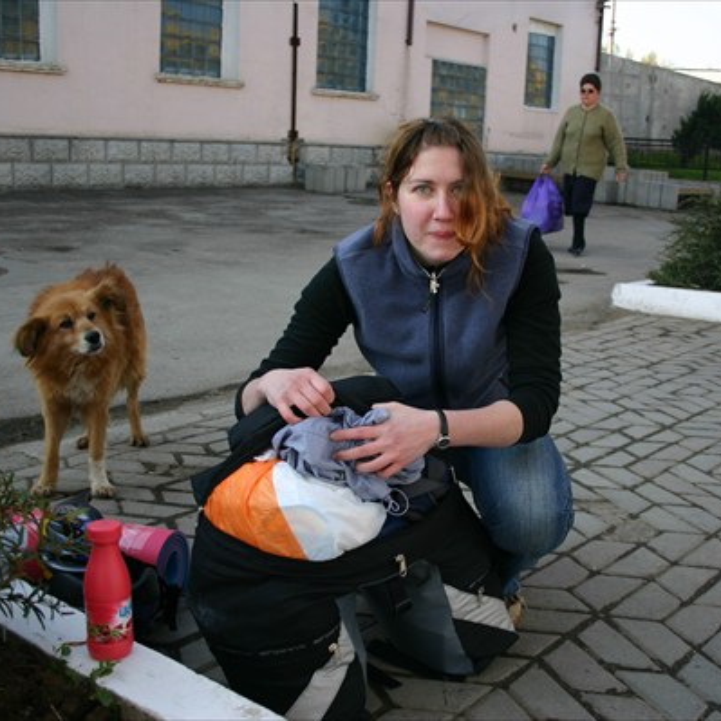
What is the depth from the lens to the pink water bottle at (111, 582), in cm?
236.5
